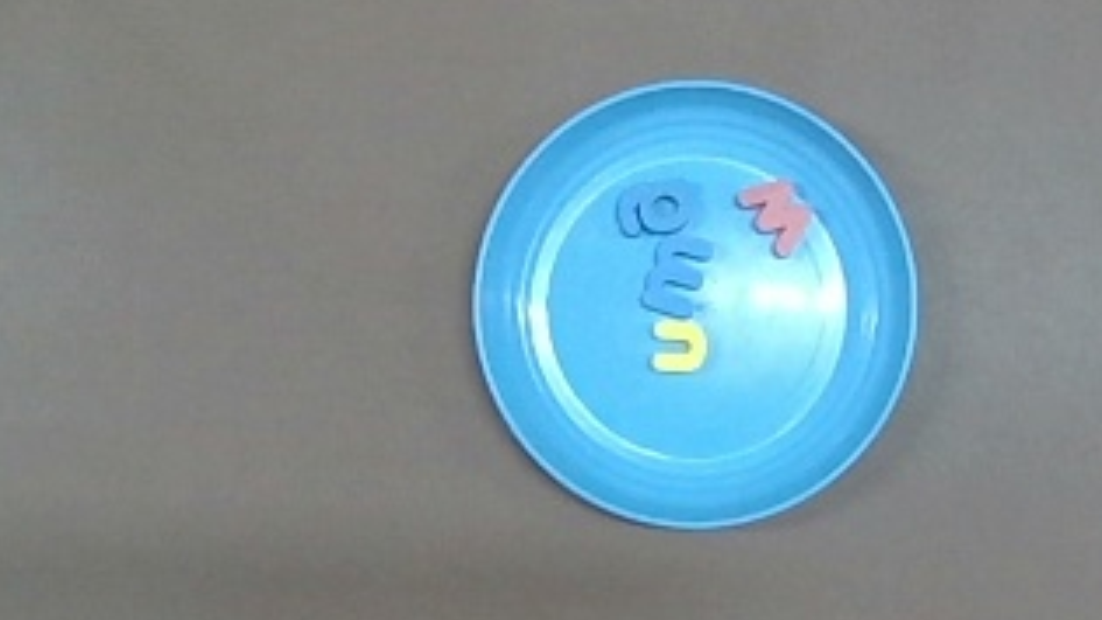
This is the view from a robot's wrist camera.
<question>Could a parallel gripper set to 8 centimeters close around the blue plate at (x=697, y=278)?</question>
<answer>No.</answer>
